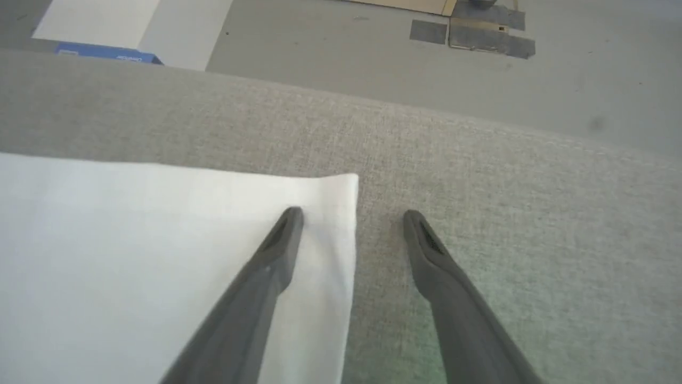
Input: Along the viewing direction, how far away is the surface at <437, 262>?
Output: Looks like 0.079 metres.
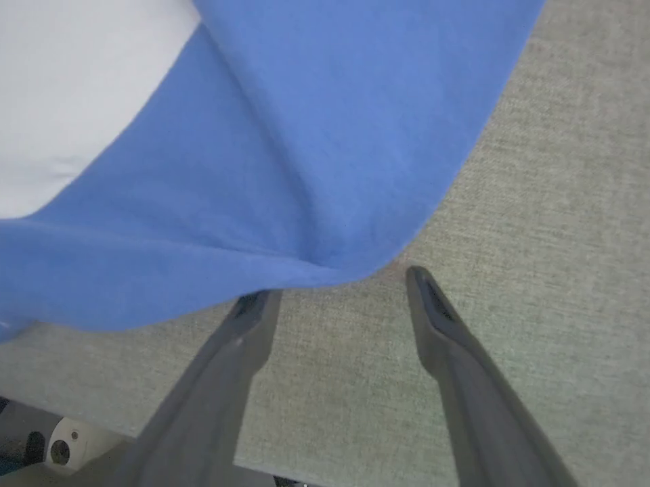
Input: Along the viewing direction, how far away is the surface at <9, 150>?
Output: Looks like 0.119 metres.
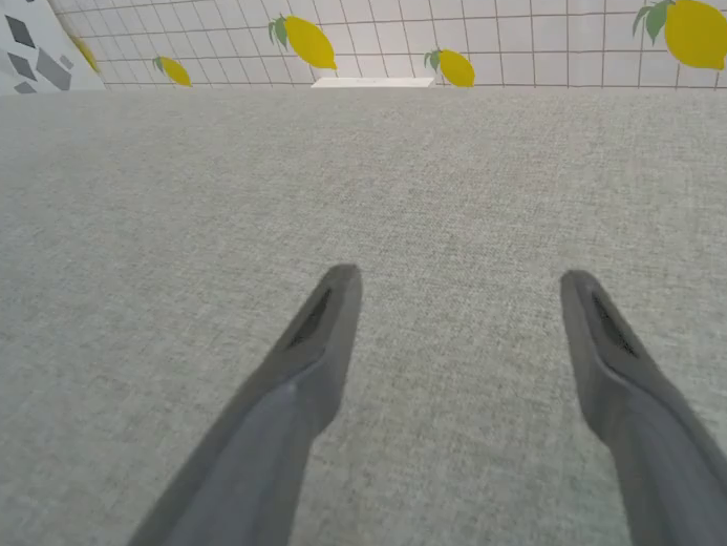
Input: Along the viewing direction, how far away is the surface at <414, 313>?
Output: Looks like 0.144 metres.
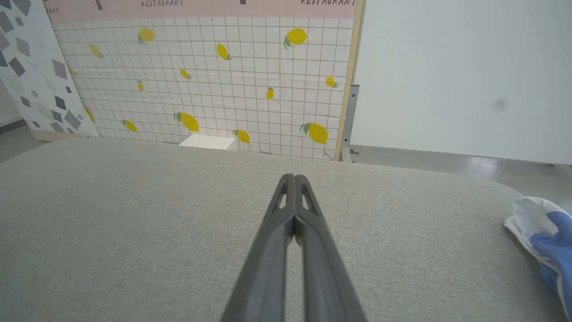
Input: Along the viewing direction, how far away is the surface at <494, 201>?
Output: Looks like 0.344 metres.
